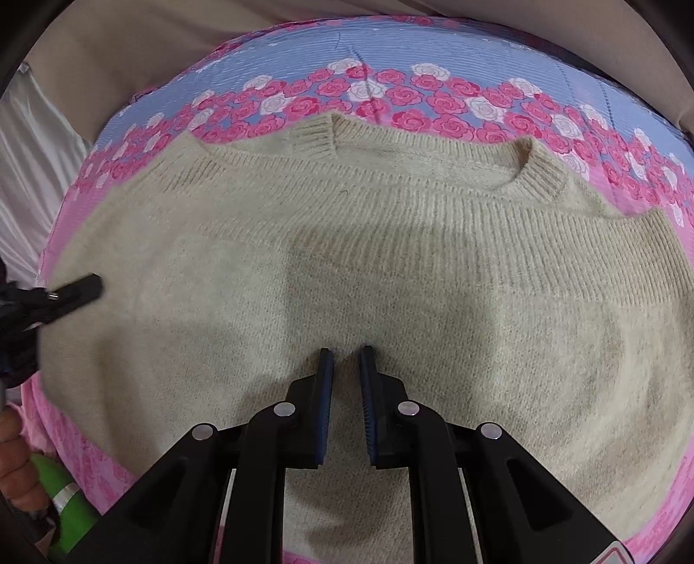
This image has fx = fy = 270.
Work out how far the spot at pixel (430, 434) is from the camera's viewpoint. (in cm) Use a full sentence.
The spot at pixel (430, 434) sits 6.4 centimetres from the camera.
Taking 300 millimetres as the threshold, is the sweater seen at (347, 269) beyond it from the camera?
No
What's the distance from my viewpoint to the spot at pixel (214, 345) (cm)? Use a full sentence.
From where the picture was taken, the spot at pixel (214, 345) is about 12.8 centimetres away.
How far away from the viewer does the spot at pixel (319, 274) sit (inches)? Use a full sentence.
The depth of the spot at pixel (319, 274) is 5.3 inches.
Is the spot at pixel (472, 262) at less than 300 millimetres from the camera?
Yes
